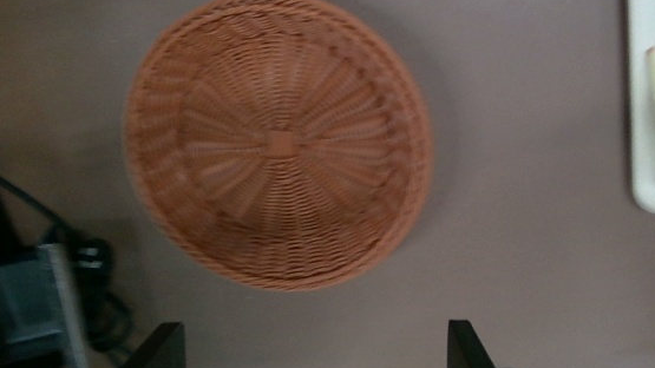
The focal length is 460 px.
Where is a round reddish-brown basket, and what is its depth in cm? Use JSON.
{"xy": [279, 144], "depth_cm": 47.1}
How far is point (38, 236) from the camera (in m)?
0.527
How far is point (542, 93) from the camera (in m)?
0.460
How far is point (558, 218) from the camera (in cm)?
49.5
